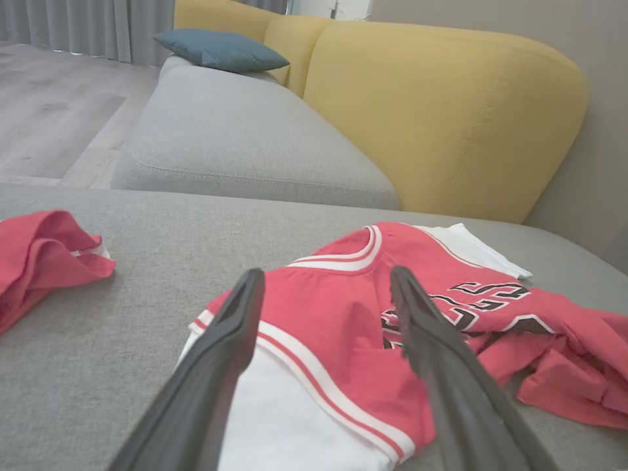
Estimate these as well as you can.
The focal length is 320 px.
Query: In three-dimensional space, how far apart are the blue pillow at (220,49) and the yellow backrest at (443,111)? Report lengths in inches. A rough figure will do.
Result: 47in
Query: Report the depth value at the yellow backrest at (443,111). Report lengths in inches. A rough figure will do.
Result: 26in
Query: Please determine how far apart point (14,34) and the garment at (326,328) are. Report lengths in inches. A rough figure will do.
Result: 158in
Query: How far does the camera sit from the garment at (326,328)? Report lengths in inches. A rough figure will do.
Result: 8in
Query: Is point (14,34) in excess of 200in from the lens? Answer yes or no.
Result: No
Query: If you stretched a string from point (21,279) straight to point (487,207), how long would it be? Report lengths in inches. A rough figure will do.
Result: 30in
